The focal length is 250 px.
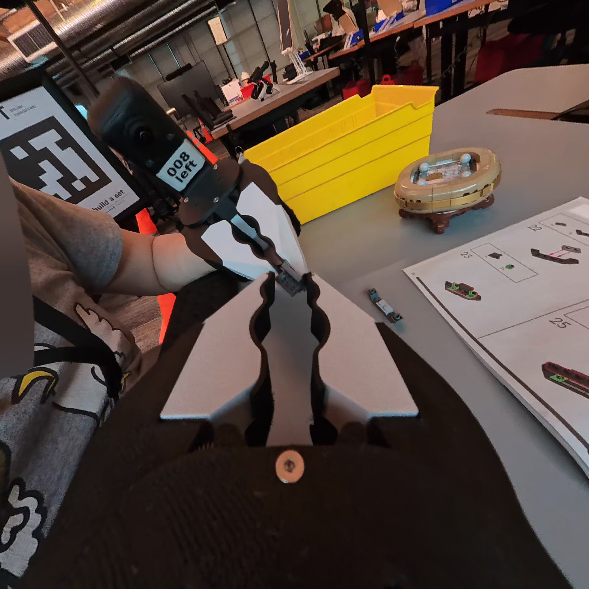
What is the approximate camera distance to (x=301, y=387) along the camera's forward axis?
0.21 meters

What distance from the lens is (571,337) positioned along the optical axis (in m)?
0.16

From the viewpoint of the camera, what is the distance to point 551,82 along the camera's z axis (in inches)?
16.80

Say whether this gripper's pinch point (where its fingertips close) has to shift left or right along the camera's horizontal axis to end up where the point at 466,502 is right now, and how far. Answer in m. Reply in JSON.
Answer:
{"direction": "right", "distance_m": 0.033}

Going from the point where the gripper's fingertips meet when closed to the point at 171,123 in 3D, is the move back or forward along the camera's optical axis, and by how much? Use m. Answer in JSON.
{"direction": "forward", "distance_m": 0.029}

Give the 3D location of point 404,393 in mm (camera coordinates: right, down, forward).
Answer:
(31, 27, 69)

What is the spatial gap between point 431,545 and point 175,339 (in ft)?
0.99

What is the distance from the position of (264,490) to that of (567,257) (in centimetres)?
28.6

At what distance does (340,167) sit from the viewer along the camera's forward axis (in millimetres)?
354

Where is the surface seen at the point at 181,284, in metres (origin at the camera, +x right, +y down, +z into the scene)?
(-0.185, -0.016, 0.404)

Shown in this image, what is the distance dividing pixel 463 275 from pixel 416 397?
0.21 m

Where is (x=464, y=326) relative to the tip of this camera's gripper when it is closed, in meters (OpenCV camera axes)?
(0.136, 0.038, 0.042)

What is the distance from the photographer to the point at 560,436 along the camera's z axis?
0.13 m

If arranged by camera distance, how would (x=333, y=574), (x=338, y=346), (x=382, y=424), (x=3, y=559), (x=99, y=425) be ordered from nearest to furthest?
(x=333, y=574)
(x=382, y=424)
(x=338, y=346)
(x=3, y=559)
(x=99, y=425)

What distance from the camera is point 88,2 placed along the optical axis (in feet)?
13.67

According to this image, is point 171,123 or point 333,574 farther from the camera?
point 171,123

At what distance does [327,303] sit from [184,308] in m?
0.28

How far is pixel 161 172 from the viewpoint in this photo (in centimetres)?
20.4

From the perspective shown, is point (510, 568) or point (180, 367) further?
point (180, 367)

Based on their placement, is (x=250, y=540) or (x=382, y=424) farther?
(x=382, y=424)

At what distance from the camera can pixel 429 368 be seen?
7.6cm

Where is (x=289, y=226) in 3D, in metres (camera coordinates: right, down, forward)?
(-0.004, -0.047, 0.172)

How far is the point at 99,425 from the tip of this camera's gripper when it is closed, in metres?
0.22

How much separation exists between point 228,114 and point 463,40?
2176mm

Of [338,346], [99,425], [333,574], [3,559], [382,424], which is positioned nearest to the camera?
[333,574]

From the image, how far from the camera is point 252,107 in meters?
1.52

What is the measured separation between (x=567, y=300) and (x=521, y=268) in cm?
4.2
